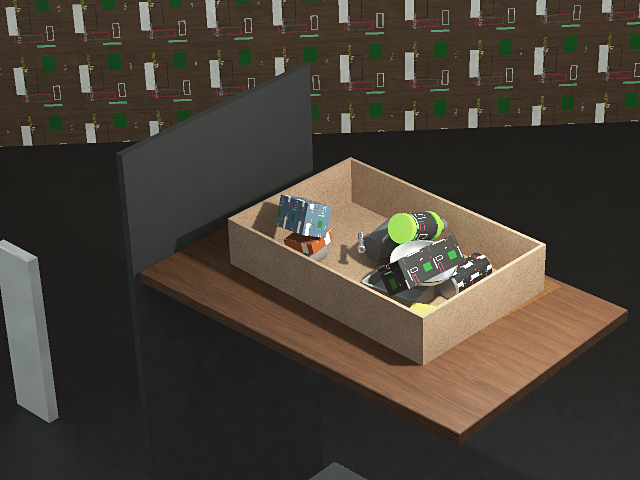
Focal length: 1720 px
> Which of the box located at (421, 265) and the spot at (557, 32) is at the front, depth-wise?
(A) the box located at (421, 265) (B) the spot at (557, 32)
(A)
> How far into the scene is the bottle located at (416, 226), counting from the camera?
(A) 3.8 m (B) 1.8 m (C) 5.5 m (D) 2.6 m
(A)
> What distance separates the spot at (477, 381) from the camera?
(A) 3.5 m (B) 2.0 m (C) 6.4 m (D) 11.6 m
(A)
